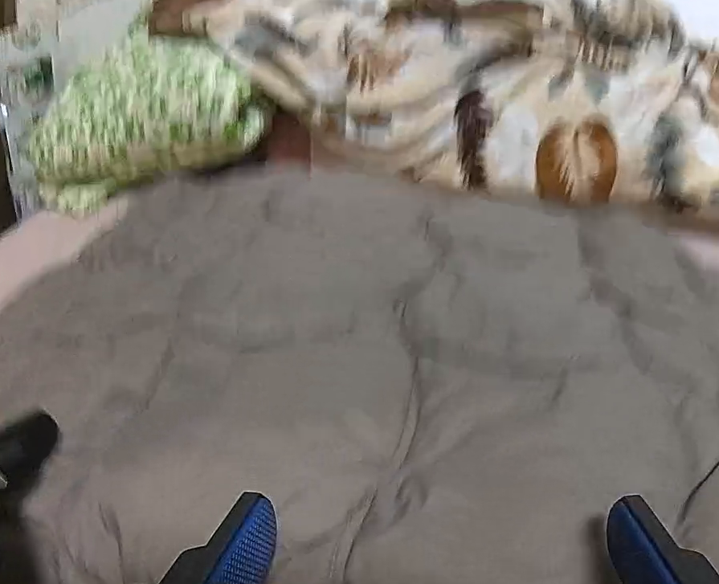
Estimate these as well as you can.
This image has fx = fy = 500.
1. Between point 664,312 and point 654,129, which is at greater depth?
point 654,129
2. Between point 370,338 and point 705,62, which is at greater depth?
point 705,62
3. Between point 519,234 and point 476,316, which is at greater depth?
point 519,234
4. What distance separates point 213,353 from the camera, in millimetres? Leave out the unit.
173
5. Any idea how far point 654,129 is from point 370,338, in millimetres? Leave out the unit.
572
